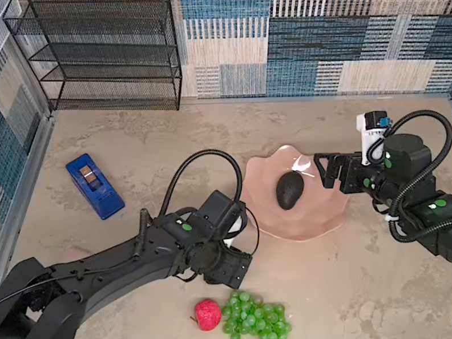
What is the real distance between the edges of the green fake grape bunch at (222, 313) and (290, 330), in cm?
13.1
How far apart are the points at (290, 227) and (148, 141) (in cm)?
44.6
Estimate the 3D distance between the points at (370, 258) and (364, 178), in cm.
28.8
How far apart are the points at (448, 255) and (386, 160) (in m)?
0.16
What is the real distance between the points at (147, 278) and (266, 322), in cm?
31.4
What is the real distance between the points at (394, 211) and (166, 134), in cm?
69.1
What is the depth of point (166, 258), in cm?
58.2
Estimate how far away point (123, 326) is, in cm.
85.0
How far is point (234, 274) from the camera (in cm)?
78.8
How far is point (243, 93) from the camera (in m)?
1.26
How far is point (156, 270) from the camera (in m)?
0.58
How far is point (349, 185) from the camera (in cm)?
75.4
